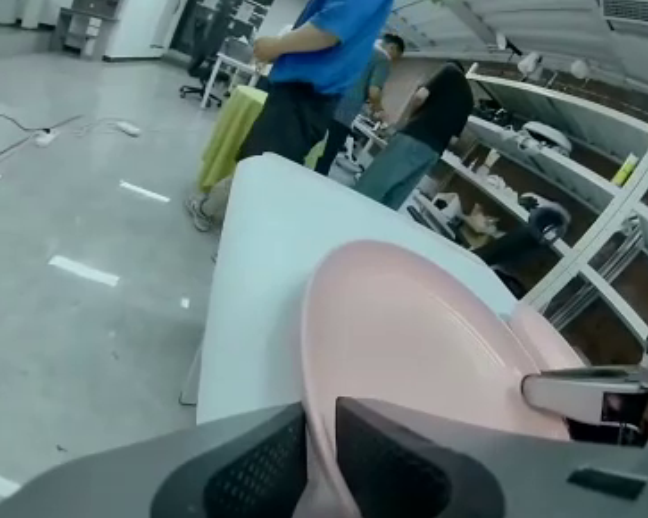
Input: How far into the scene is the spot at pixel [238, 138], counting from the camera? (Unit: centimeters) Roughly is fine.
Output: 134 cm.
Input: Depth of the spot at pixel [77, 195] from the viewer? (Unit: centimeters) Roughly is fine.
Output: 110 cm.
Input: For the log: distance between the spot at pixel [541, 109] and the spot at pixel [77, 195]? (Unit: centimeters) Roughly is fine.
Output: 329 cm.
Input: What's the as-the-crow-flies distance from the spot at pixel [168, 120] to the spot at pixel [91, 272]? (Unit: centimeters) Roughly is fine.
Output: 221 cm.
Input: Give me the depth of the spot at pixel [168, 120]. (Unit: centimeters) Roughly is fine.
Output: 239 cm.
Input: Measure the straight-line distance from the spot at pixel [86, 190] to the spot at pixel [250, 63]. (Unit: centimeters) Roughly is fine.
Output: 286 cm.
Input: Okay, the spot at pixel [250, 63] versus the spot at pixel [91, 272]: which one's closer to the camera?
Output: The spot at pixel [91, 272].
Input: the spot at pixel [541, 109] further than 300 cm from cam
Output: No.
